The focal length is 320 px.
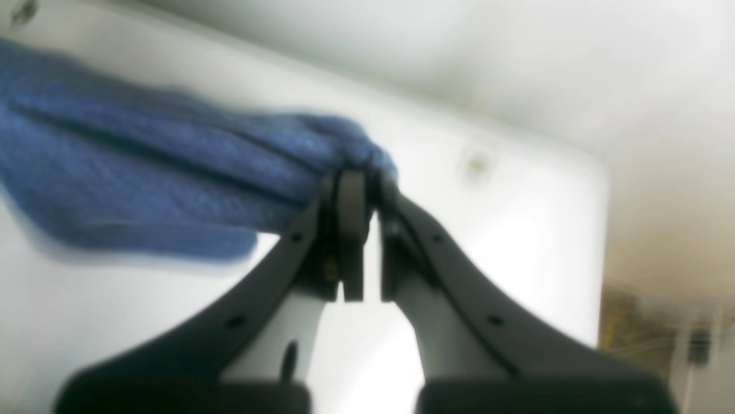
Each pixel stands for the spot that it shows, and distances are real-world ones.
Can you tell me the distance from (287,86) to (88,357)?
40.7cm

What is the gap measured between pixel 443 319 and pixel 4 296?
517mm

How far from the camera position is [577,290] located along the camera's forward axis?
426 mm

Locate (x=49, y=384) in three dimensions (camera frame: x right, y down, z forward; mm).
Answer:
(-345, 191, 332)

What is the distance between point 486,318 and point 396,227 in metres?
0.041

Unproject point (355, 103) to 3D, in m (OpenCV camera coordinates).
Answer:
(-0.019, -0.151, 0.461)

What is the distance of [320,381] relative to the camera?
1.227 feet

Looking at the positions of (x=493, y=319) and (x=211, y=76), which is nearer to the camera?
(x=493, y=319)

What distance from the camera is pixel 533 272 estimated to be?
425 mm

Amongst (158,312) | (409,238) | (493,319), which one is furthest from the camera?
(158,312)

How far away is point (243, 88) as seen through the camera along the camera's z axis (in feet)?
1.449

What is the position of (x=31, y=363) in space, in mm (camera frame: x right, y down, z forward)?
(-368, 171, 336)

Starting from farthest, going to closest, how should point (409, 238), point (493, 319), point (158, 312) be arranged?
point (158, 312) → point (409, 238) → point (493, 319)

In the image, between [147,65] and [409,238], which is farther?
[147,65]

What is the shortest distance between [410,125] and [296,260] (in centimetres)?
41.5

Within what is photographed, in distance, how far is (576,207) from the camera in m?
0.461

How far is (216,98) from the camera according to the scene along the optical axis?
0.431 meters

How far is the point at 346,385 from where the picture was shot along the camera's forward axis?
37.7 centimetres

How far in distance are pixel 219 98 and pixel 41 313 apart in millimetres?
326

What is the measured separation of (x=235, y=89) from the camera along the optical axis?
43.9 cm

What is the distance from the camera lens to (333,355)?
38.1 cm

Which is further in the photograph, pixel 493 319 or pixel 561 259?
pixel 561 259

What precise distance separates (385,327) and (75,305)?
360 millimetres
